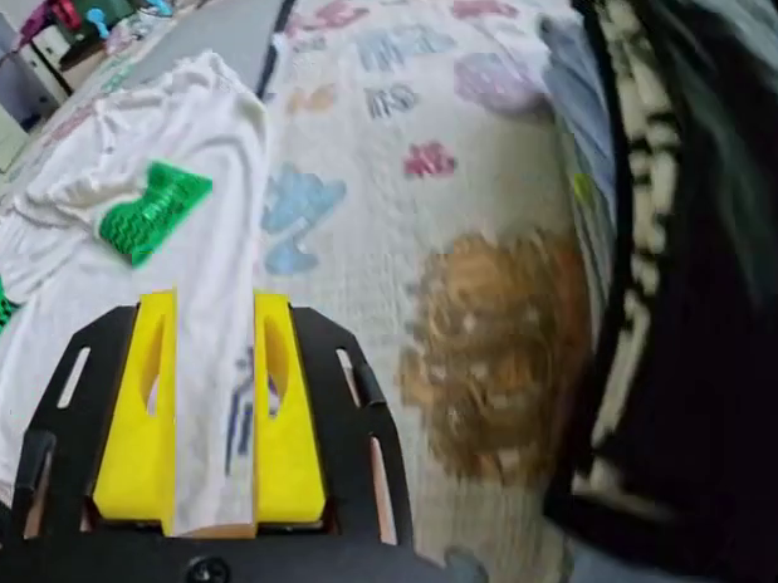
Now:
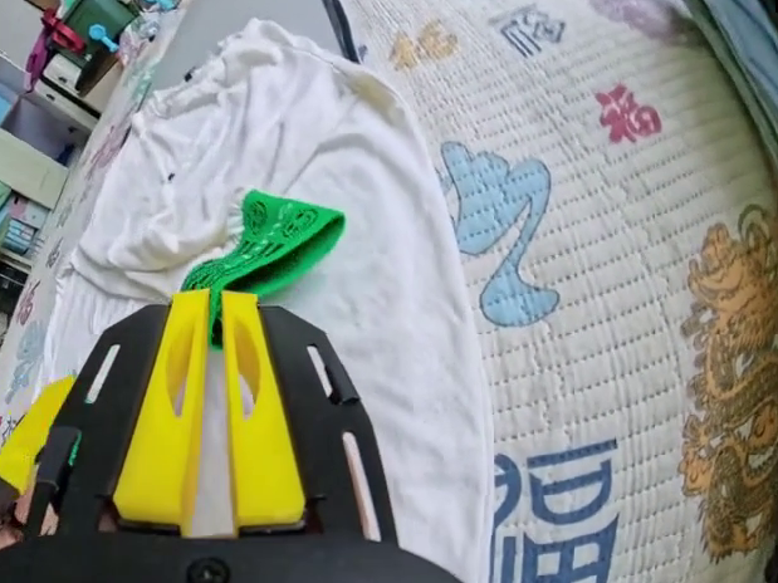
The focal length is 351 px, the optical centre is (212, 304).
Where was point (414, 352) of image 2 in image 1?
[210, 280]
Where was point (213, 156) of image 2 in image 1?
[141, 139]
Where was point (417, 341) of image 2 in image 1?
[215, 274]
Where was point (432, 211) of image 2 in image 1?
[254, 200]
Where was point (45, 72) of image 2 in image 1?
[36, 39]
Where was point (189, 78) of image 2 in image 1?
[145, 83]
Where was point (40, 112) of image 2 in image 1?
[19, 75]
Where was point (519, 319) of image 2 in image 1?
[286, 271]
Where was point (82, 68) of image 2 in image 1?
[70, 45]
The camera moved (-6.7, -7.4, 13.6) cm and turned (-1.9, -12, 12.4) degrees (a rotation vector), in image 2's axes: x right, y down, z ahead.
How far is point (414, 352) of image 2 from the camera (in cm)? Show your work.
Match in image 1: (210, 280)
Lens distortion: too large to triangulate
Depth by eye: about 20.5 cm
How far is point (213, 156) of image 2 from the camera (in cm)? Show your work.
Match in image 1: (141, 139)
Lens distortion: too large to triangulate
Depth by eye: about 46.0 cm
